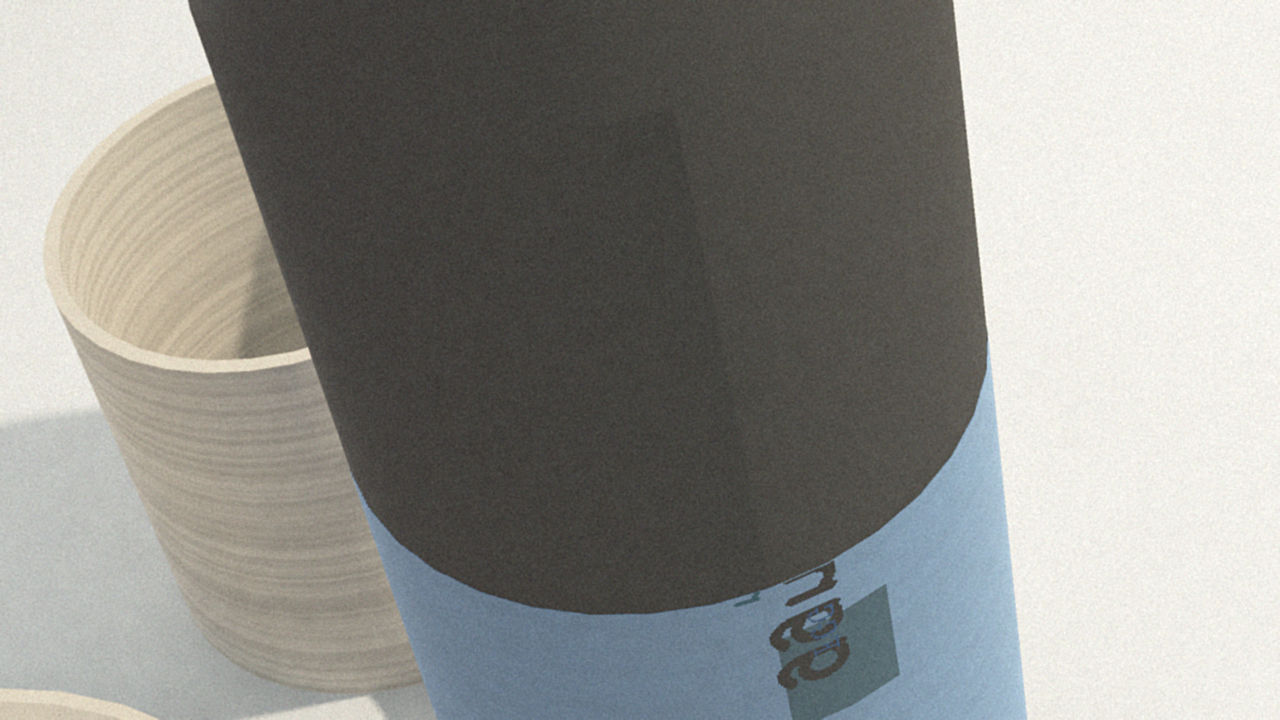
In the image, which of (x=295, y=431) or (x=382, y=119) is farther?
(x=295, y=431)

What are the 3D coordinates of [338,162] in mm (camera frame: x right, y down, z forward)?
(-33, -21, 289)

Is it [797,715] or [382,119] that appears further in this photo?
[797,715]

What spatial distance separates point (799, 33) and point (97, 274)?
0.896 ft

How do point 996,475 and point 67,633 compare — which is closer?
point 996,475

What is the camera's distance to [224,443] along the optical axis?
1.589ft

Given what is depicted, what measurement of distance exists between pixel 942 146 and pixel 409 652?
24.1 centimetres

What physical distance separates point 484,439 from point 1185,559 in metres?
0.25

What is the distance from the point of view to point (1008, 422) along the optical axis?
0.56 meters

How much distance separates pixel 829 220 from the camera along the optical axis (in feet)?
0.98

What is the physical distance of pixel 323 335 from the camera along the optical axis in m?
0.32

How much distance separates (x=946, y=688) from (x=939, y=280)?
69mm

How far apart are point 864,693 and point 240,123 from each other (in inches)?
4.46

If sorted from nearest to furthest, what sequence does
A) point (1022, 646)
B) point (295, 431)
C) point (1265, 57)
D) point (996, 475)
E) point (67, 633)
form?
point (996, 475)
point (295, 431)
point (1022, 646)
point (67, 633)
point (1265, 57)

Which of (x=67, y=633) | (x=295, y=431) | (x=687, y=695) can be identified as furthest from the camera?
(x=67, y=633)

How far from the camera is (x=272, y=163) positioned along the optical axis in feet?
0.99

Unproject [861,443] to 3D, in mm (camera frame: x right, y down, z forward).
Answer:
(27, 10, 323)

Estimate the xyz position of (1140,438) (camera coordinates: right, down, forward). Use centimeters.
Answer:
(10.2, 1.6, 54.7)

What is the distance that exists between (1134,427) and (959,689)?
193 mm

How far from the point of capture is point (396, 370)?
0.31m

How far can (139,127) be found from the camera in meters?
0.53

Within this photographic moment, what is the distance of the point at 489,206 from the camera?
11.22 inches

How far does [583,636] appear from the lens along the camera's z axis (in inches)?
13.21
